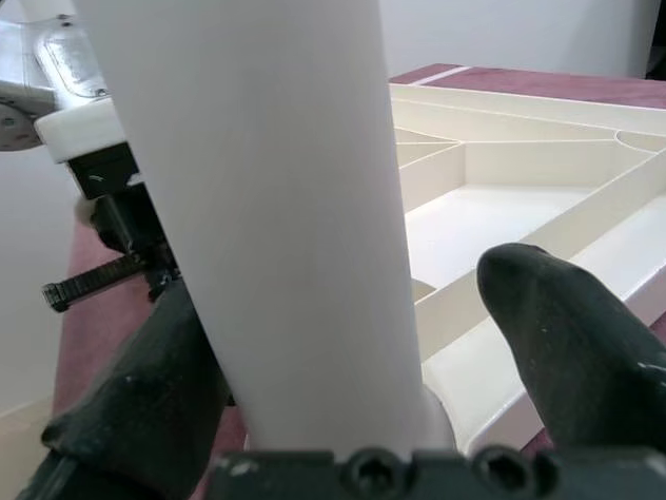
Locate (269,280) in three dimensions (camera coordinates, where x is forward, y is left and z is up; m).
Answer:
(0.062, 0.009, -0.004)

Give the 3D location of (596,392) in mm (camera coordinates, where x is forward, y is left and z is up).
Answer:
(65, -40, -22)

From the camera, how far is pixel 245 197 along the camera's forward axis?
6.1cm

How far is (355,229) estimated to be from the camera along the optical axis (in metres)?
0.064

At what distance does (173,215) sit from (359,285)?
0.030 meters

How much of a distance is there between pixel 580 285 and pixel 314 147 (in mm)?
52

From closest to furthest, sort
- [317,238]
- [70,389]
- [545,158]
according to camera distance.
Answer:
[317,238]
[70,389]
[545,158]

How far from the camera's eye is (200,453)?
0.073 meters

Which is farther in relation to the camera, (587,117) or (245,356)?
(587,117)

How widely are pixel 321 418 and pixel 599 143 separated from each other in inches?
10.62

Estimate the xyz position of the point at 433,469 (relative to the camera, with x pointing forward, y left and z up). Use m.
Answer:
(0.055, -0.013, -0.028)

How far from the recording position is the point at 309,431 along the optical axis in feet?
0.248

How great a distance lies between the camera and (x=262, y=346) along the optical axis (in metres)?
0.066

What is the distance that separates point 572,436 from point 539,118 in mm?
291

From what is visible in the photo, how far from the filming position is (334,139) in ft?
0.202

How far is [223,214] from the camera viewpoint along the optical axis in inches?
2.42

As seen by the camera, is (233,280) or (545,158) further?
(545,158)

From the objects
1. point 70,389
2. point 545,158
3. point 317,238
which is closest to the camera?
point 317,238

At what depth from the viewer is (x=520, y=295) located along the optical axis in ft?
0.290

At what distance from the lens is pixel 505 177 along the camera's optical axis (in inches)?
11.66

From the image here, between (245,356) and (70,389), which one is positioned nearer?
(245,356)

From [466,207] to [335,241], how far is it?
0.238 meters

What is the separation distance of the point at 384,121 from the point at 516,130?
0.298m
